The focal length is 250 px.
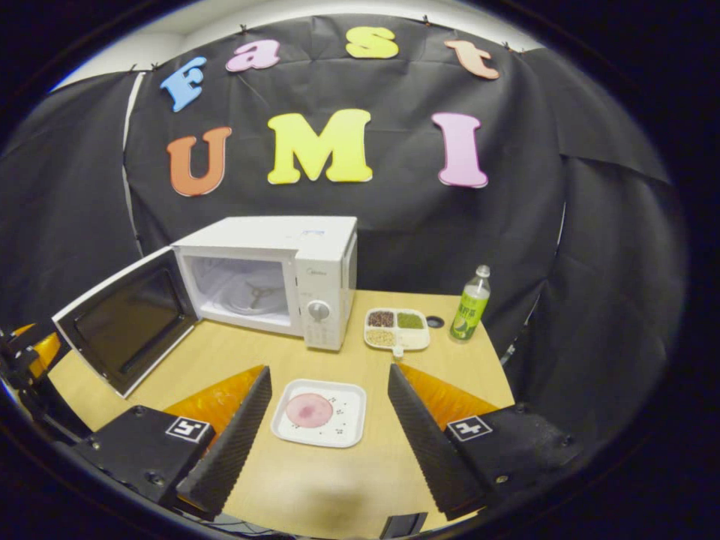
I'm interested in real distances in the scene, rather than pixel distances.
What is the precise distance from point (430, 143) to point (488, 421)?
2.778 feet

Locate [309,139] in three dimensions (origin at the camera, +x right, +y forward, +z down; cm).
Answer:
(-15.4, 69.8, -51.0)

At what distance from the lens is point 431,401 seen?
0.100m

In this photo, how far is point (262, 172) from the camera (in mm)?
742

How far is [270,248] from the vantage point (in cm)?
42.9

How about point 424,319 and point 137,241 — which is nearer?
point 424,319

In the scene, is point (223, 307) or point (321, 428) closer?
point (321, 428)

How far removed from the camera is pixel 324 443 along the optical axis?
281 millimetres

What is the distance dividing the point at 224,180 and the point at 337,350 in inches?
31.23

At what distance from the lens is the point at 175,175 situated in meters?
0.733

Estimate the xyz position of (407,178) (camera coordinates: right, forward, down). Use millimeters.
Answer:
(167, 742, -342)

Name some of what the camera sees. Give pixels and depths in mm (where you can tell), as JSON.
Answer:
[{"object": "green bottle", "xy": [469, 304], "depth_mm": 484}, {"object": "divided dish", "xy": [397, 328], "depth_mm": 576}, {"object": "microwave", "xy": [278, 281]}]

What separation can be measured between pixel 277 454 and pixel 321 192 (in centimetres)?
82.0

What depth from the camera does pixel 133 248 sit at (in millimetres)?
830

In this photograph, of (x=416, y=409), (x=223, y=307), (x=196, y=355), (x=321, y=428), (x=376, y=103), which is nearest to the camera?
(x=416, y=409)

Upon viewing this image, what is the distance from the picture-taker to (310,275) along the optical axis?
40.9 centimetres

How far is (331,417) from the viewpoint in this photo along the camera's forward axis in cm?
33.8

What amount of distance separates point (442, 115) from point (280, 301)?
0.867 metres
